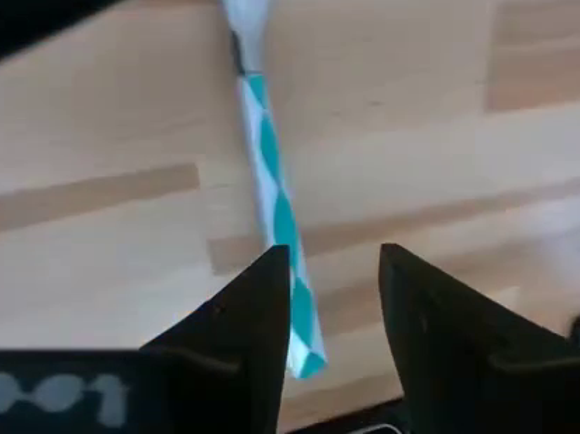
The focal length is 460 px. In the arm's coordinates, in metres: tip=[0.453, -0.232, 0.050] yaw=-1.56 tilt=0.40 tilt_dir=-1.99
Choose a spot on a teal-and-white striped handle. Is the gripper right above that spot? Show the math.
Teal-and-white striped handle: pixel (272, 203)
Where the gripper would land: (283, 185)
Error right in the picture ≈ -0.004 m
Error up in the picture ≈ -0.006 m
Picture right, in the arm's axes = (cos(yaw), sin(yaw)) = (cos(-1.56), sin(-1.56)) = (0.011, -1.000)
Picture up, in the arm's axes = (-sin(yaw), cos(yaw)) = (1.000, 0.011)
Move = error right × picture right + error up × picture up = -0.004 × (0.011, -1.000) + (-0.006) × (1.000, 0.011) = (-0.006, 0.004) m
New position = tip + move = (0.453, -0.232) + (-0.006, 0.004) = (0.447, -0.228) m
Length of the move = √((-0.006)² + 0.004²) = 0.007 m
Lined up (within 0.02 m)? 0.007 < 0.02, so yes
